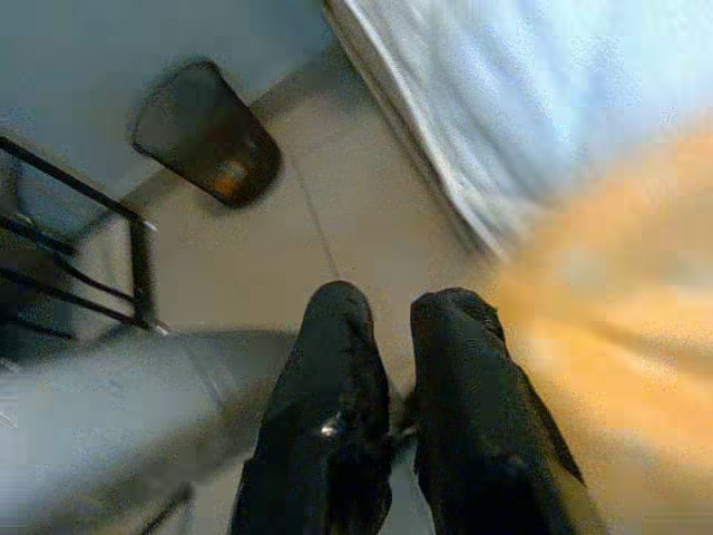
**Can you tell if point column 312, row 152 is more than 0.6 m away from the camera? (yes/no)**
yes

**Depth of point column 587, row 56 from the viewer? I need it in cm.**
17.1 cm

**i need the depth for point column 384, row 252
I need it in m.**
0.863 m

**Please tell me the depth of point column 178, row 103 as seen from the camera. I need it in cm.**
96.3 cm

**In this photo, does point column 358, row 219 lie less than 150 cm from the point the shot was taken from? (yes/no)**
yes

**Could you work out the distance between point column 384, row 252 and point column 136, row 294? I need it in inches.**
25.1 in

